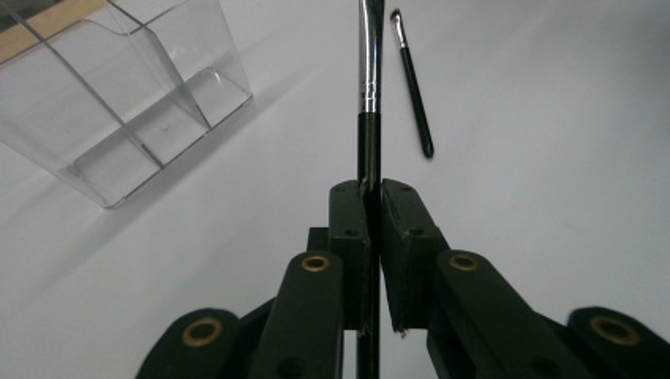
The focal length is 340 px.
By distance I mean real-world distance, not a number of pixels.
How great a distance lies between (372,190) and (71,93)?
160mm

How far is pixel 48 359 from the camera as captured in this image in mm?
177

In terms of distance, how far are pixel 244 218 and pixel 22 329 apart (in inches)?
5.15

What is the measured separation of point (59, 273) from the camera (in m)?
0.200

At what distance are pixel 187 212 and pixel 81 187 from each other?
0.191 ft

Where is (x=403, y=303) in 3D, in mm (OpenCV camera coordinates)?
(16, 27, 80)

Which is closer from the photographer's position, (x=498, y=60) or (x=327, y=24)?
(x=498, y=60)

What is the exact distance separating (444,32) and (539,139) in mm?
121

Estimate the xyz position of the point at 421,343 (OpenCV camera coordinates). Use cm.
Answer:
(4.2, 7.6, 16.9)

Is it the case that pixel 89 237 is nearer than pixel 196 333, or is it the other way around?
pixel 196 333

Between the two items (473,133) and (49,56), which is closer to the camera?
(49,56)

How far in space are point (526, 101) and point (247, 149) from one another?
0.197 meters

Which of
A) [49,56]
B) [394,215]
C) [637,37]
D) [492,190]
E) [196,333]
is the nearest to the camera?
[196,333]

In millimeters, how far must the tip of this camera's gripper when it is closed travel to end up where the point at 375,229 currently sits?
21

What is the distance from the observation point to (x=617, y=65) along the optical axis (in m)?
0.248

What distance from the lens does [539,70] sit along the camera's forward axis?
0.252 m

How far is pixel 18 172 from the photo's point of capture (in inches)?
9.41

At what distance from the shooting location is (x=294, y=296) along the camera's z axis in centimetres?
6.3

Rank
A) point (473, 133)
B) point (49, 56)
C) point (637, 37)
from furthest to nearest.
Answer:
1. point (637, 37)
2. point (473, 133)
3. point (49, 56)

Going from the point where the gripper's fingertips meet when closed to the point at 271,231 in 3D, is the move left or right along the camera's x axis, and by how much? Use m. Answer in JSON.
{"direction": "left", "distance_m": 0.048}

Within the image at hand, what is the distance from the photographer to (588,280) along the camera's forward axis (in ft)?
0.578

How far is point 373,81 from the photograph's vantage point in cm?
8.9

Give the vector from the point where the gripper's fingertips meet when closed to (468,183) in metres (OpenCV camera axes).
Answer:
(0.072, -0.011, 0.096)

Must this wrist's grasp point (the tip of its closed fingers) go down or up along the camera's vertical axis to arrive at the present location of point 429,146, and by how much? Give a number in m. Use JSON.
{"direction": "up", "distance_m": 0.036}

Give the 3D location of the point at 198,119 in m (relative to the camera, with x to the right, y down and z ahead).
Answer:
(-0.091, -0.047, 0.228)

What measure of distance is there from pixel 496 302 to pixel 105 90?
0.197 m

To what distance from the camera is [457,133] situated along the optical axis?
22.9cm
